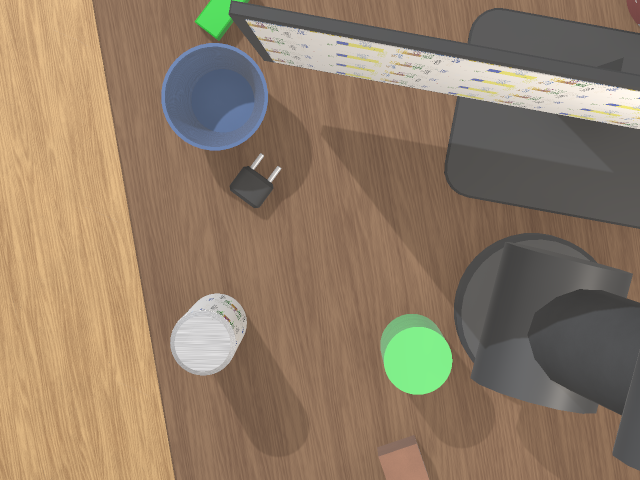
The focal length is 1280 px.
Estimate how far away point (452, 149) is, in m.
1.142
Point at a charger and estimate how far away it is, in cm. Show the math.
Location: (253, 184)
Endpoints: (241, 169), (270, 190)
Size in pixels = sqrt((270 - 241)^2 + (190 - 169)^2) = 36 px
Physical size: about 3.2 cm
Depth = focal length * physical size / size in pixels = 1280 * 3.2 / 36 = 113.8 cm
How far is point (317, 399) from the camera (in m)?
1.168
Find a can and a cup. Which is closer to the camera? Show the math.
Can: at (208, 334), depth: about 103.0 cm
Cup: at (214, 96), depth: about 114.7 cm
Depths: 103.0 < 114.7
Answer: can
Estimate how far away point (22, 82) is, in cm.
204.7
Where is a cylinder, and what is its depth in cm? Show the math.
Location: (415, 354)
Endpoints: (384, 364), (447, 343)
Size in pixels = sqrt((447 - 384)^2 + (364 - 343)^2) = 66 px
Physical size: about 5.5 cm
Depth = focal length * physical size / size in pixels = 1280 * 5.5 / 66 = 106.7 cm
